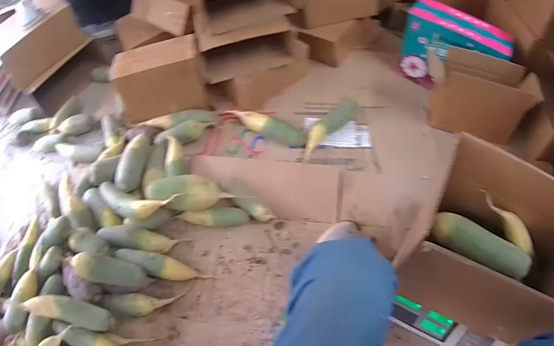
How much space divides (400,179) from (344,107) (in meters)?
0.276

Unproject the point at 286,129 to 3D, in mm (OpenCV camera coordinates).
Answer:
(28, -126, 1016)

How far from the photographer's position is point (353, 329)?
1.052 feet

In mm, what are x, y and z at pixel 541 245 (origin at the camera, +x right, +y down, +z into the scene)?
(506, 139, 532)

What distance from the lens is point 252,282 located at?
2.692ft

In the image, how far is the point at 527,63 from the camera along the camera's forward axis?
2.847 ft

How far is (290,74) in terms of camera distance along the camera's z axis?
1148mm

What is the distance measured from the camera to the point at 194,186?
0.822 metres

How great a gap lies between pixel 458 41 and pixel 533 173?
0.592m

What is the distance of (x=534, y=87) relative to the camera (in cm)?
83.8

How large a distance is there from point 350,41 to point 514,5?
619 millimetres

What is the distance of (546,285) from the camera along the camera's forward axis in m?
0.548

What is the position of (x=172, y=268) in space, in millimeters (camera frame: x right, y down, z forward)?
(-250, 226, 795)

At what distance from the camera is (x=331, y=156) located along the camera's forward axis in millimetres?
988

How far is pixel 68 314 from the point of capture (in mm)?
643
